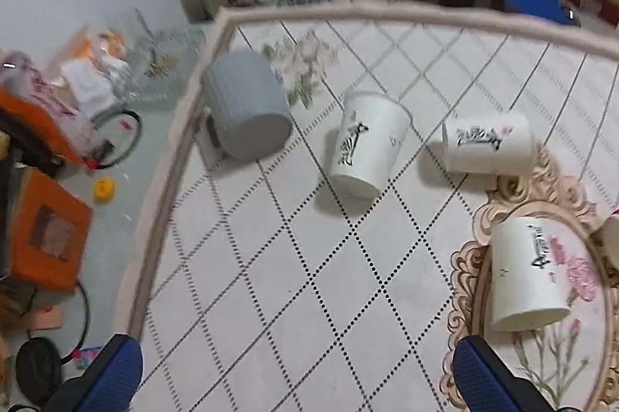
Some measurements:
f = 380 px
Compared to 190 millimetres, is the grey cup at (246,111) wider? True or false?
False
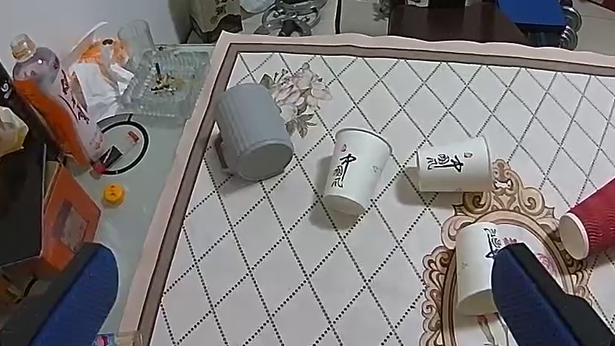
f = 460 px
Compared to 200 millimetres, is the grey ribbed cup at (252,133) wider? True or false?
False
